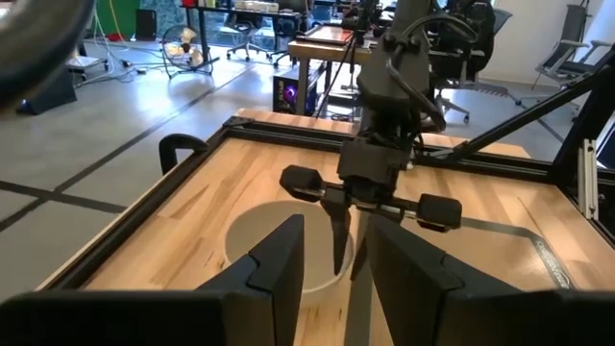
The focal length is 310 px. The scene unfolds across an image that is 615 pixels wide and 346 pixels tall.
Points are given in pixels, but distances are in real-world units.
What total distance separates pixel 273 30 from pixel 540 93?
369.0 cm

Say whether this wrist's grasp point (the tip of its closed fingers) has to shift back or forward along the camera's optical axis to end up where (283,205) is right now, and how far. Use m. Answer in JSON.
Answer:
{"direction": "forward", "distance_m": 0.275}

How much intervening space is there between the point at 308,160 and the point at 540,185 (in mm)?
491

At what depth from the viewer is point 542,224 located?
53.6 cm

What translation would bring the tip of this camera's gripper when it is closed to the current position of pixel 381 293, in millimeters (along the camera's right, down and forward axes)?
(11, 16, -17)

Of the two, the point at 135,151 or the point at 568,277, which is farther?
the point at 135,151

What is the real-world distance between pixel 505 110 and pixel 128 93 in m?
4.36

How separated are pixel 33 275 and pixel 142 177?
865 mm

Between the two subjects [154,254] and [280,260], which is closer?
[280,260]

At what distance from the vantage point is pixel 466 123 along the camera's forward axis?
3.16 meters

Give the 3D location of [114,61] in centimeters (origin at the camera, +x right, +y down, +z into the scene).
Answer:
(-274.0, -162.1, 433.5)

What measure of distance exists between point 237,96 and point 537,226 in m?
3.51

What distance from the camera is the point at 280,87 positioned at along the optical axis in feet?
8.79

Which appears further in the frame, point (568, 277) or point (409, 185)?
point (409, 185)

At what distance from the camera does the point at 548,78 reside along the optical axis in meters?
3.96

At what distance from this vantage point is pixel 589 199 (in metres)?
0.57

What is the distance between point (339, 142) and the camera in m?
0.72

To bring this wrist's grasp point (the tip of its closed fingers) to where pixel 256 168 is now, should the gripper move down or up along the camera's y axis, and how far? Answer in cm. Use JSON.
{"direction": "up", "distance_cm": 3.4}

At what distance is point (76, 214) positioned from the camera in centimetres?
176.1

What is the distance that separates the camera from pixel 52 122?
9.052ft

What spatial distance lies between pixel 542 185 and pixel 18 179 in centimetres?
275.7

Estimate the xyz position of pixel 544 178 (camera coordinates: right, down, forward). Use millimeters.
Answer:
(498, 4, 653)

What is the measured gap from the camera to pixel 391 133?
0.31 metres

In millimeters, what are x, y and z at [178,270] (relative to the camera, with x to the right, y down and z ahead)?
(-170, 122, 400)

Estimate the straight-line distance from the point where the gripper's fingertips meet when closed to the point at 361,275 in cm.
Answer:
33.1

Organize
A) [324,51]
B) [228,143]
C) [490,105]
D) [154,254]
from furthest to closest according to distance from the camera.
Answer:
[490,105] > [324,51] > [228,143] > [154,254]

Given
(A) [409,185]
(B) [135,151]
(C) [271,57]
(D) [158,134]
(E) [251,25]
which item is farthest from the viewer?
(C) [271,57]
